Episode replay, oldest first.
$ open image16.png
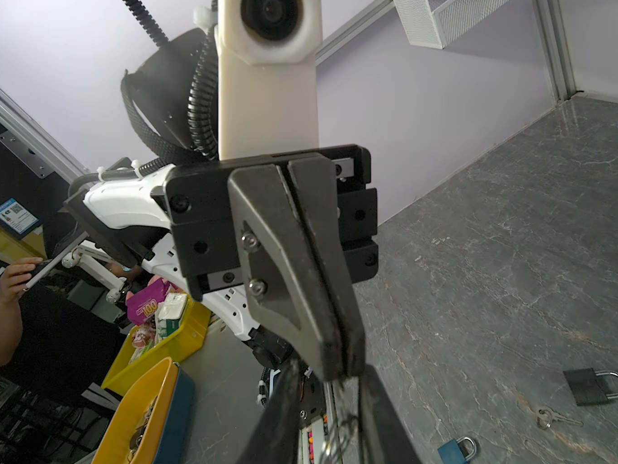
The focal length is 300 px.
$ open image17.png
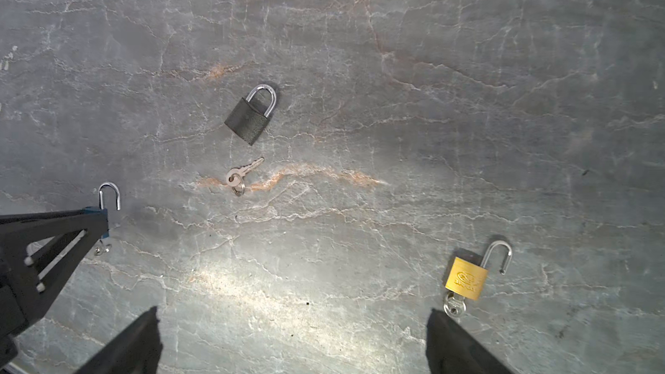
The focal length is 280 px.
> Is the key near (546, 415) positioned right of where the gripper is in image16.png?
yes
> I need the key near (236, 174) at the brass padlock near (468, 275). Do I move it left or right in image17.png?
right
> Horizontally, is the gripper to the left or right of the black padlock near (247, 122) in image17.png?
right
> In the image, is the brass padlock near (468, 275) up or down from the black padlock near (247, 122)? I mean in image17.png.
down
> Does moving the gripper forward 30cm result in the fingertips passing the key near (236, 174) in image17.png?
yes
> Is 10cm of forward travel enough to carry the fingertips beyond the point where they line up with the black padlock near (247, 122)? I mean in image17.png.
no
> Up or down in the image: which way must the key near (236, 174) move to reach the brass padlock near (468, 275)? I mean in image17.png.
down
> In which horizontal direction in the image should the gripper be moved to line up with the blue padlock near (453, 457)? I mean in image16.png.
right
